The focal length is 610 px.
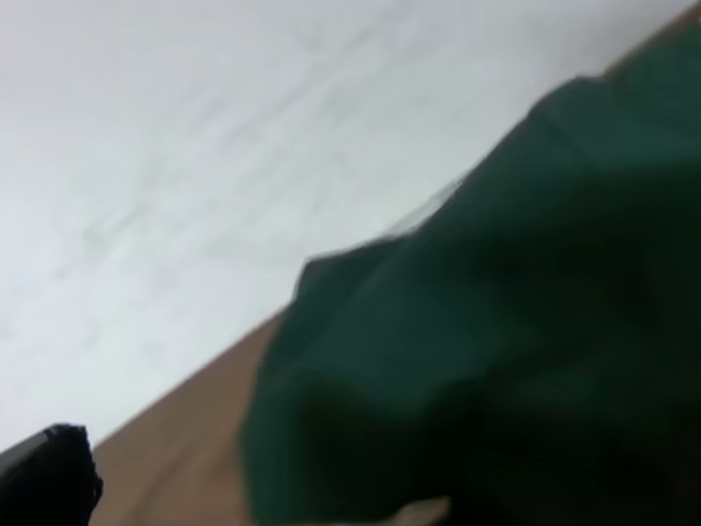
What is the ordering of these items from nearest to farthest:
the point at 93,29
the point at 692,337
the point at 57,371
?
the point at 692,337, the point at 93,29, the point at 57,371

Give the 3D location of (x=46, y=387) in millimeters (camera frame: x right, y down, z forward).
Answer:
(-243, 99, 497)

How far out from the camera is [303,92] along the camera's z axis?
40.6 centimetres

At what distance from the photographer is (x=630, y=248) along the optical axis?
0.15 m

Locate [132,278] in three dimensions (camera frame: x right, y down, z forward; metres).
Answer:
(-0.161, 0.011, 0.457)

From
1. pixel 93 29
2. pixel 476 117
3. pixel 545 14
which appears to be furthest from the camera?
pixel 476 117

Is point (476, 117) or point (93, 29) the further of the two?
point (476, 117)

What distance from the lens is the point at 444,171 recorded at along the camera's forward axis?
47.3 centimetres

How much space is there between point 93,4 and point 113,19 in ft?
0.04

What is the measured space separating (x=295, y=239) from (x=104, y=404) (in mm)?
219

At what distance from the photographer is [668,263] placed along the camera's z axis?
0.15m

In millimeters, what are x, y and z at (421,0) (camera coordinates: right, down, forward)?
(46, -171, 389)

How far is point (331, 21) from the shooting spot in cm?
38.3

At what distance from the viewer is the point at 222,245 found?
1.511 feet

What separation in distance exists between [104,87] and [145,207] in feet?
0.29

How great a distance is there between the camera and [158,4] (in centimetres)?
35.2

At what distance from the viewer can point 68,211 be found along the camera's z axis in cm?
41.4

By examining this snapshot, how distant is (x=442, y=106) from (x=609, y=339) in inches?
12.30

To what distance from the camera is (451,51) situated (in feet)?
1.36

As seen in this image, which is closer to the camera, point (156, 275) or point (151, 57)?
point (151, 57)

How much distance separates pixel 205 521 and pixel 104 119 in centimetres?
27.0

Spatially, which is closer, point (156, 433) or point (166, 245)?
point (166, 245)

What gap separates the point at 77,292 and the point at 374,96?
258 millimetres
